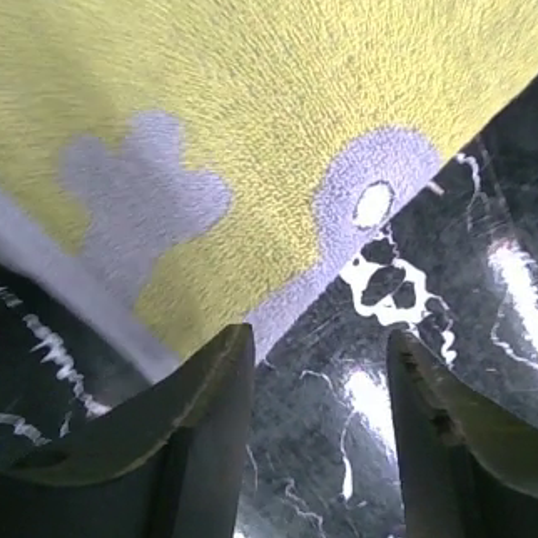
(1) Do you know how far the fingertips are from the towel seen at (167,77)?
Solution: 6.8 centimeters
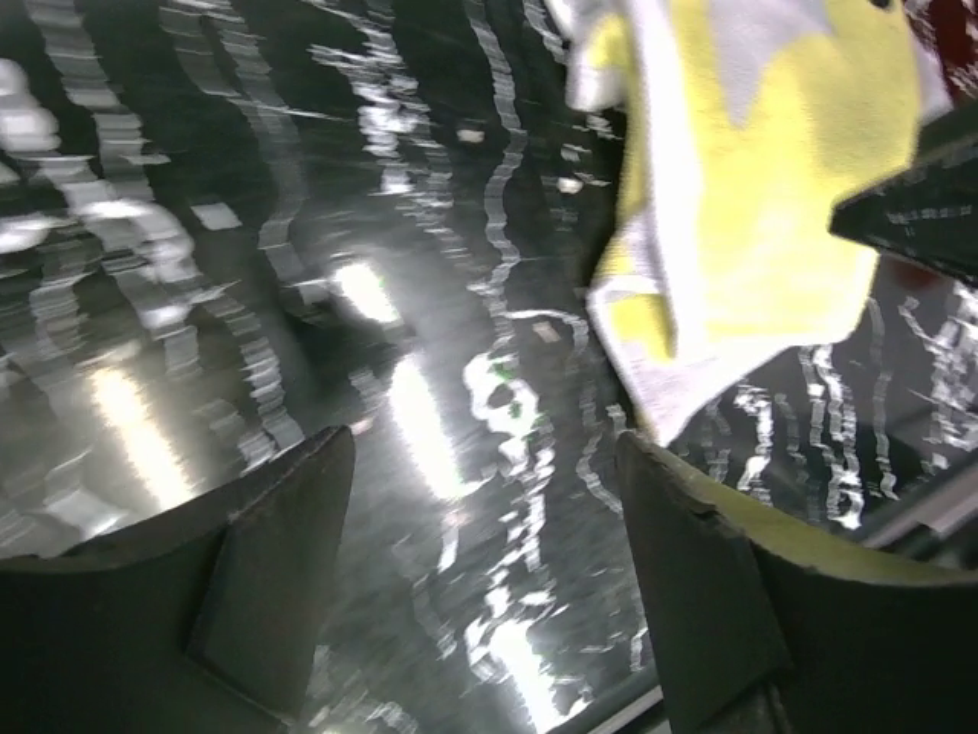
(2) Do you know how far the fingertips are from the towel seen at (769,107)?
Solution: 18.4 centimeters
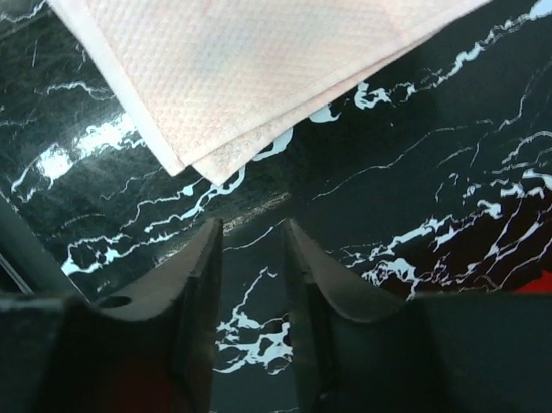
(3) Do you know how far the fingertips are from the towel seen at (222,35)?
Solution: 12.9 centimeters
